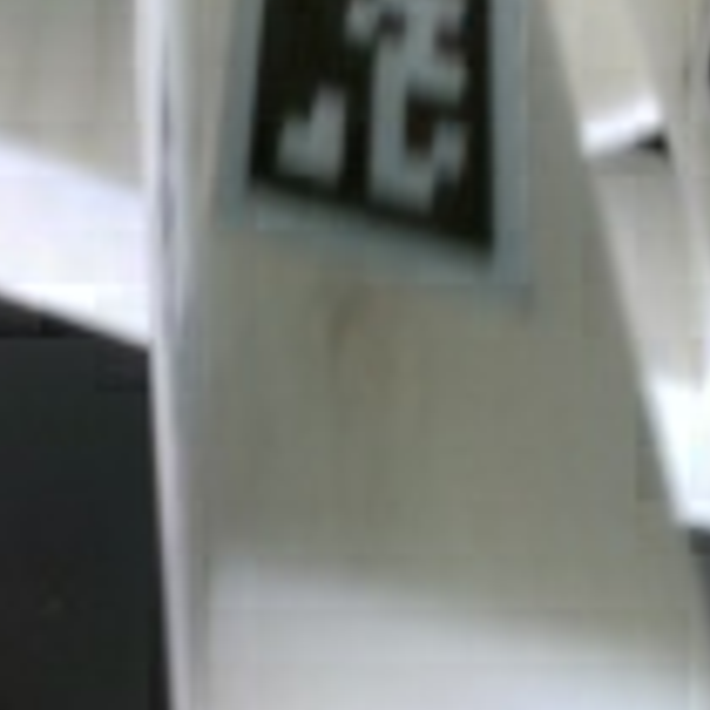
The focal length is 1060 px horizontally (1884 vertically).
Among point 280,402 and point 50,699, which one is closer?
point 280,402

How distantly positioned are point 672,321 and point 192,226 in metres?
0.11

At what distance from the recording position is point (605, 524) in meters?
0.08

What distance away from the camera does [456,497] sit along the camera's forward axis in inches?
3.08

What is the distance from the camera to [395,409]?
0.262ft

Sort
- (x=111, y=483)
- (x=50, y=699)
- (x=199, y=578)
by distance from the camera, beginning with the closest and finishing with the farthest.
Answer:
(x=199, y=578) → (x=111, y=483) → (x=50, y=699)

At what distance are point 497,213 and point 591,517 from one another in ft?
0.06

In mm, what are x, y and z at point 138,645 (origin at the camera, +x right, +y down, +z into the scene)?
(-56, 42, 273)

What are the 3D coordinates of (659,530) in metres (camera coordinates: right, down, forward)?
(0.022, 0.007, 0.081)

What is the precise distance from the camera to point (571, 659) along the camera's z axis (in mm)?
77

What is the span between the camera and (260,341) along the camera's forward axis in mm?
79

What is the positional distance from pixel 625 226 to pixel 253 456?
0.12 meters

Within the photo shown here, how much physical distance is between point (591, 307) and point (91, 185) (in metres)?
0.09

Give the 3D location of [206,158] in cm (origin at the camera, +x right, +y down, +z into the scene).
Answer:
(-1.2, -0.9, 8.5)

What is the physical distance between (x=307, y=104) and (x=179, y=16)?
12mm

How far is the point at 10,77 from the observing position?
6.24 inches

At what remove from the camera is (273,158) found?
86 mm

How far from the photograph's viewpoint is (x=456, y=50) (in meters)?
0.10

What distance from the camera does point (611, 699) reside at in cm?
7.7

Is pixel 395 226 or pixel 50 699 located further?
pixel 50 699

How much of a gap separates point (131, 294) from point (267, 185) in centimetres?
8.7

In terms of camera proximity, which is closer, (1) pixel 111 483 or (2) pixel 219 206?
(2) pixel 219 206

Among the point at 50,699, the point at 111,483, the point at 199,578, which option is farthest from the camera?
the point at 50,699
